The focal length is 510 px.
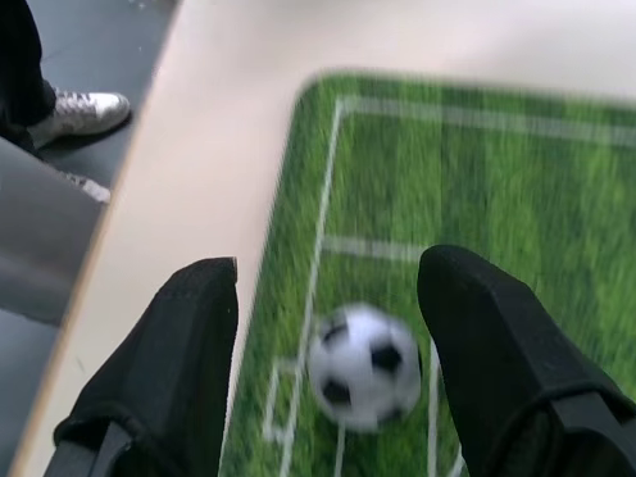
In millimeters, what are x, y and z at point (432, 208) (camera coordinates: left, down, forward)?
(-31, -8, 139)

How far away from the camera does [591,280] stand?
129 mm

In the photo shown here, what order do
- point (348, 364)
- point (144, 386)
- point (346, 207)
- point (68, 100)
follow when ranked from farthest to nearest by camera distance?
point (68, 100) > point (346, 207) > point (348, 364) > point (144, 386)

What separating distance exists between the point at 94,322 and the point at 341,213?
0.068m

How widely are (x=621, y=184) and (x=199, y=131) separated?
0.123 meters

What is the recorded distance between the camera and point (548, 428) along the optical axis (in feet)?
0.194

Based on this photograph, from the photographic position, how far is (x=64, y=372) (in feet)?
0.382

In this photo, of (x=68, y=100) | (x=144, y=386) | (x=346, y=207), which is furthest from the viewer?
(x=68, y=100)

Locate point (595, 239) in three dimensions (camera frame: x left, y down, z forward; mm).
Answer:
(-73, 0, 135)

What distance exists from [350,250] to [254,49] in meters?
0.083

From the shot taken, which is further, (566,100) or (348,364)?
(566,100)

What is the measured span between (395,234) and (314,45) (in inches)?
3.03

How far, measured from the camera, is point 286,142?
0.150 meters

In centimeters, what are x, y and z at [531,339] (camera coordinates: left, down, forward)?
(-2.7, 1.3, 6.6)

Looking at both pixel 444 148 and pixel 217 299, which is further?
pixel 444 148

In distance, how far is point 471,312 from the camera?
0.078 meters

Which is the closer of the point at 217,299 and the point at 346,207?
the point at 217,299

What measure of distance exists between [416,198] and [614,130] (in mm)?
67

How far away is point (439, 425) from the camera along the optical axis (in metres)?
0.112

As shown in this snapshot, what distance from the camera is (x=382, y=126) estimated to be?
0.152m

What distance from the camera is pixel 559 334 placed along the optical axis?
0.220 feet

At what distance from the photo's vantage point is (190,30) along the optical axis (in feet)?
0.566

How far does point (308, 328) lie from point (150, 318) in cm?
5.7
